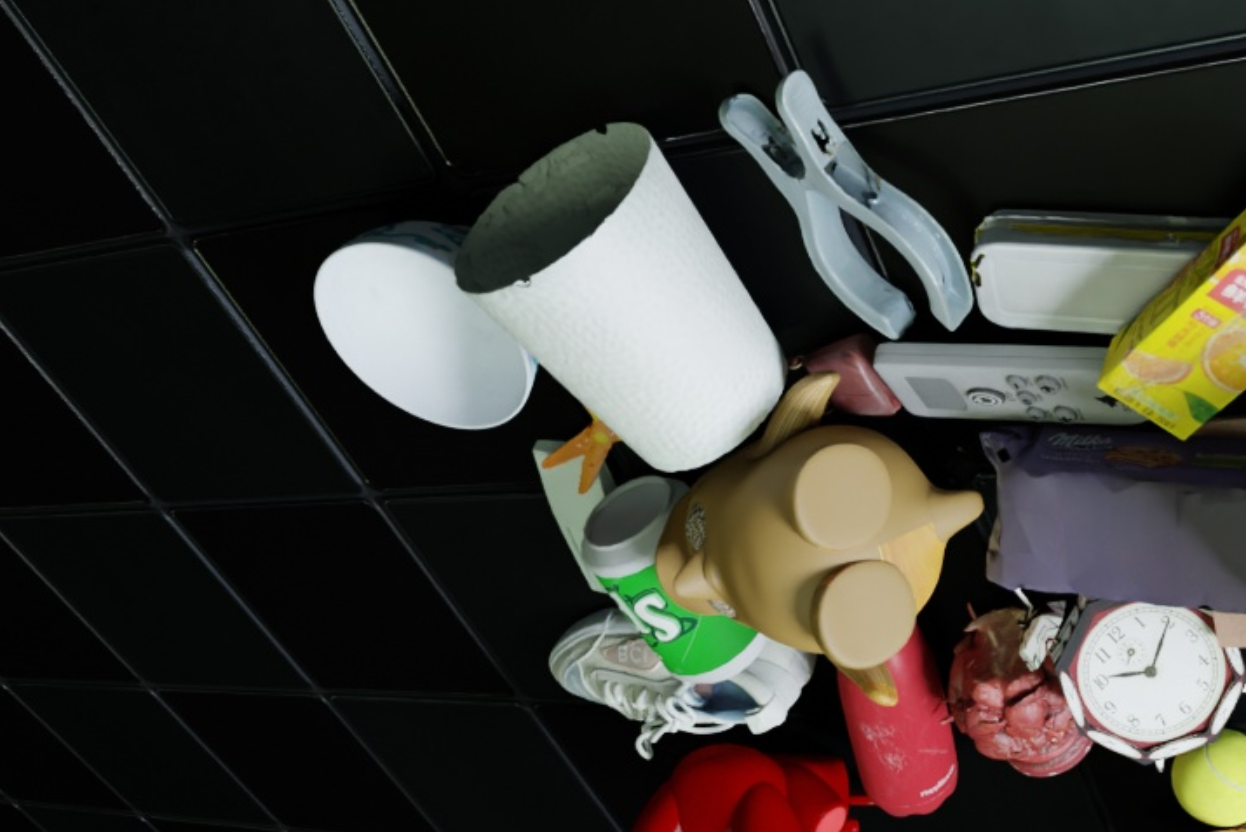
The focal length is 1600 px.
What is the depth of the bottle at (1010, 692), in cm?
107.3
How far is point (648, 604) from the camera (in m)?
1.067
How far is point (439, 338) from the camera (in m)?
0.955
